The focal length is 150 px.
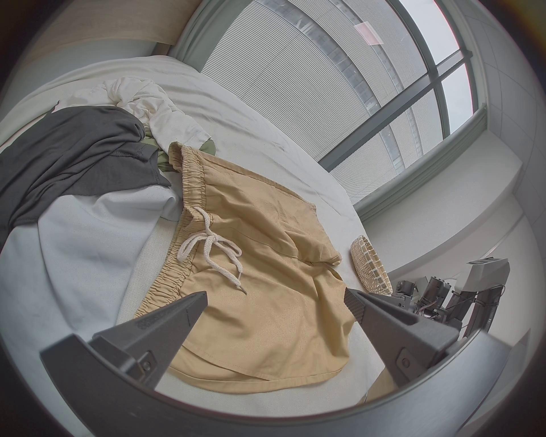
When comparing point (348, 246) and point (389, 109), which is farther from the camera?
point (389, 109)

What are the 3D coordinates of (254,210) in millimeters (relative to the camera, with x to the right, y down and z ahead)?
(-26, -11, 210)

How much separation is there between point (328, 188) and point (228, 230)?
2.813 ft

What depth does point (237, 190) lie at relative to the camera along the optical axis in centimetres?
20.2

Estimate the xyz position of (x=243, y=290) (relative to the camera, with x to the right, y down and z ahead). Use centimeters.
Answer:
(-4.1, 10.3, 19.7)

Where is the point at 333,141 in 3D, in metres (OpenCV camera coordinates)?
(0.591, -0.735, 1.250)

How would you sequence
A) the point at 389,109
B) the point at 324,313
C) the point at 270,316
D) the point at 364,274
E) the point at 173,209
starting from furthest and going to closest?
1. the point at 389,109
2. the point at 364,274
3. the point at 324,313
4. the point at 270,316
5. the point at 173,209

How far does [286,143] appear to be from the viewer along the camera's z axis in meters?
0.849

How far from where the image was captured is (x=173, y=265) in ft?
0.472

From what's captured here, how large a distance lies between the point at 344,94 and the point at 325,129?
0.358 m

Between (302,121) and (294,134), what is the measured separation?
0.133m

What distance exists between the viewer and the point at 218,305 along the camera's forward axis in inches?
6.11

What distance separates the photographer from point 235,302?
0.581 ft

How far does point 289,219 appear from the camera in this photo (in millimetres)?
379

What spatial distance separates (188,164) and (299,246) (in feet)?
0.796

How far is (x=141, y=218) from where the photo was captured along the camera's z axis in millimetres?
139

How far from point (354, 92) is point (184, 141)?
1400 mm

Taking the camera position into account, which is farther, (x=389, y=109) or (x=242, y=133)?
(x=389, y=109)

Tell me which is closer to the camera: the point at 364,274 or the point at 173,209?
the point at 173,209

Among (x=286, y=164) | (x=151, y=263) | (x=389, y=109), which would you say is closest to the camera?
(x=151, y=263)

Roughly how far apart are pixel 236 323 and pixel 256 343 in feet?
0.134

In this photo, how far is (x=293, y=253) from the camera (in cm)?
24.4

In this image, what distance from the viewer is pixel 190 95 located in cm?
38.5
